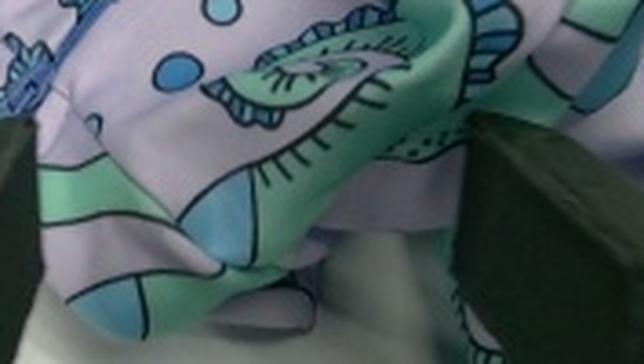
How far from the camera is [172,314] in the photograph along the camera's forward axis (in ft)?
0.364

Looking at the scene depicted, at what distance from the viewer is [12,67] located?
13.1 centimetres

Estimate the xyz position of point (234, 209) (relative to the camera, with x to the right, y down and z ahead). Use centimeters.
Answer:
(-1.2, 0.4, 10.4)

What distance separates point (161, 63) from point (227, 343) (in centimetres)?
5.0

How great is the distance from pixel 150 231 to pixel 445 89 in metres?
0.044

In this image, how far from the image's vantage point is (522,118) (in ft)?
0.318

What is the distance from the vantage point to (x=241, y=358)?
0.129 metres

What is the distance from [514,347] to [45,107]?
67 millimetres

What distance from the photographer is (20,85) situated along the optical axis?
0.397 ft

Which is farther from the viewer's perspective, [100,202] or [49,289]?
[49,289]

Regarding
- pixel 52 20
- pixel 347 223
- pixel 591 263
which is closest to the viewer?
pixel 591 263

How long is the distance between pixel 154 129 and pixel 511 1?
1.88 inches

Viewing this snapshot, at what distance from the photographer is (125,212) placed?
0.351 feet

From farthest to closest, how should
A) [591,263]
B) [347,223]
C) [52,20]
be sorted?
[52,20] > [347,223] > [591,263]

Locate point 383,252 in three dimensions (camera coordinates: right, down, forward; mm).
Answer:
(10, 12, 139)

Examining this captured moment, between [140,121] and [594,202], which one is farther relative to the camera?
[140,121]

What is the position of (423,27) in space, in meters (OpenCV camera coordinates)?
(0.011, -0.017, 0.089)

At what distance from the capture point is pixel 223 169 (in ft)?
0.340

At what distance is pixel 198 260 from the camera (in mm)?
105

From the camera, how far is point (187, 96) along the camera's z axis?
10.5 cm

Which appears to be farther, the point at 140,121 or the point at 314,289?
the point at 314,289
